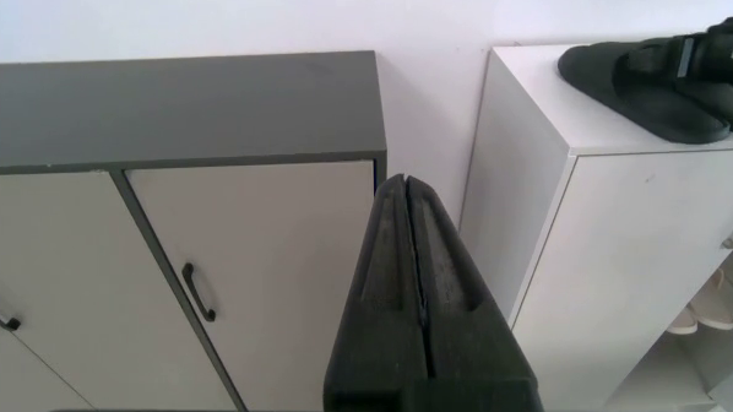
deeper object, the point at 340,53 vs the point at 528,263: the point at 340,53
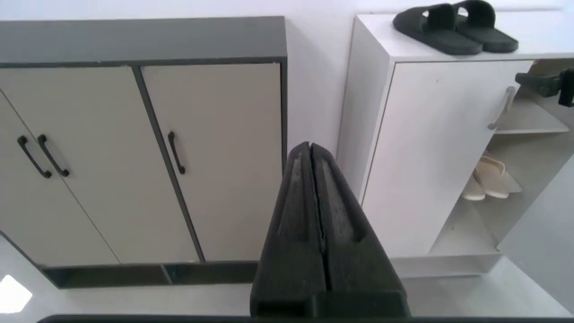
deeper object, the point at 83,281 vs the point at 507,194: the point at 83,281
